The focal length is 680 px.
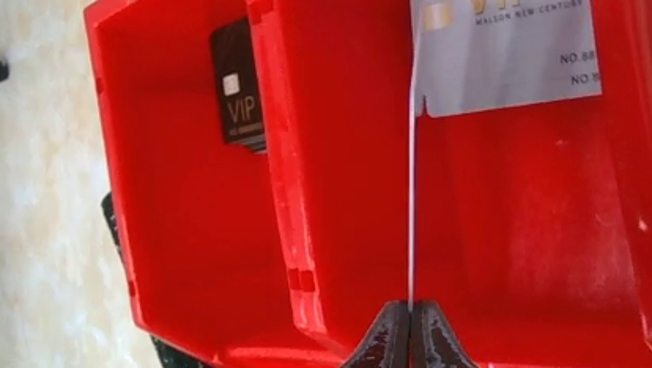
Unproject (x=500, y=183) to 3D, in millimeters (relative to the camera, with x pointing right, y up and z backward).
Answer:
(65, 0, -247)

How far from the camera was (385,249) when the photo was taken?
9.31 inches

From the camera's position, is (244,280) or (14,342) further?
(14,342)

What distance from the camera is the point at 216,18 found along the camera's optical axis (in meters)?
0.314

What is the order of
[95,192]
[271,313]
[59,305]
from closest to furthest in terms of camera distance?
[271,313] → [95,192] → [59,305]

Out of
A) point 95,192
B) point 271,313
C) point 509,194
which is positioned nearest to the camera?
point 509,194

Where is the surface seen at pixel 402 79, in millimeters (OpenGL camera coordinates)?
(29, 39, -253)

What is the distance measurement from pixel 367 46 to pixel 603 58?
0.111 meters

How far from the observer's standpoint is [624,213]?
142 mm

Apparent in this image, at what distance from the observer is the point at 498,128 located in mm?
245

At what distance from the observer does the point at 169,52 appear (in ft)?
1.065

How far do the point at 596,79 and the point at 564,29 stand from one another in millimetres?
18

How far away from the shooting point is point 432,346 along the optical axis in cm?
10.9

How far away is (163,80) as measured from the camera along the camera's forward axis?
32.3cm

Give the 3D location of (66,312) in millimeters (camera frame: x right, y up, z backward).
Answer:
(-203, -103, -574)

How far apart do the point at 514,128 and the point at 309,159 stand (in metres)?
0.077

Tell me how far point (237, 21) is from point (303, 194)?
131mm

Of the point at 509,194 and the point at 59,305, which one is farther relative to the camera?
the point at 59,305

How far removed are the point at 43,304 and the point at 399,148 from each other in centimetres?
46.0

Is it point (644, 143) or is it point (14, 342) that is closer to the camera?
point (644, 143)

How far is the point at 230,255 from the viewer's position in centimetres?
33.0

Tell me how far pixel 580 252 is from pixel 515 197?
0.031 metres

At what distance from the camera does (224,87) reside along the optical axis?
0.332m
